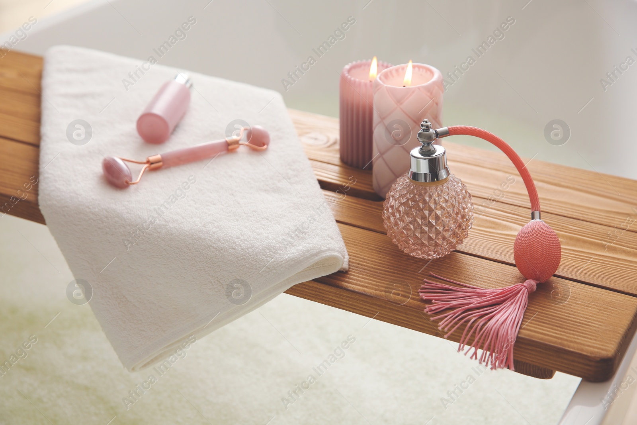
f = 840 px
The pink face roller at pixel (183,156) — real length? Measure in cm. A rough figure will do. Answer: Around 16 centimeters, longest side.
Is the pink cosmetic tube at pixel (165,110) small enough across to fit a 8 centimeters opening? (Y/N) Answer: Y
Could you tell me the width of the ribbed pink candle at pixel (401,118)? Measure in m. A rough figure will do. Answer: roughly 0.06 meters
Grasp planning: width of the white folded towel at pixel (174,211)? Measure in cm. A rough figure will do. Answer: Probably around 24 centimeters.
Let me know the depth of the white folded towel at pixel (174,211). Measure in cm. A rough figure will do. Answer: Its depth is about 72 centimeters.
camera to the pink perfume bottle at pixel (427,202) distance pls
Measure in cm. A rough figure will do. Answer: Depth: 64 centimeters.
